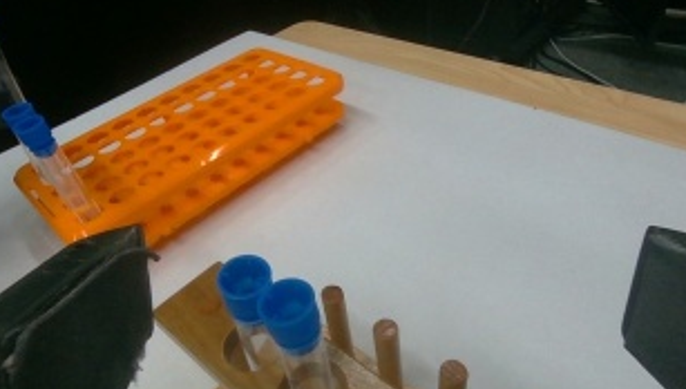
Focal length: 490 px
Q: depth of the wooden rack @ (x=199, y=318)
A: Roughly 183 mm from the viewpoint.
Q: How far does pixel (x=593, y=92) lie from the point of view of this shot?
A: 459 mm.
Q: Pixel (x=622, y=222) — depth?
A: 305 mm.
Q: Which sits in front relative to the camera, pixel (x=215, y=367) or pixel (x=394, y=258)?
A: Pixel (x=215, y=367).
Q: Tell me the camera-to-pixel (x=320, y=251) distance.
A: Somewhere near 322 mm.
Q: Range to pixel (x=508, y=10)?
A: Around 1531 mm.
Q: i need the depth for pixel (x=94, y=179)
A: It's 341 mm away.
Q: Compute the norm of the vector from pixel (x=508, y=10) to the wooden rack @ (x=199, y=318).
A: Around 1587 mm, point to point.
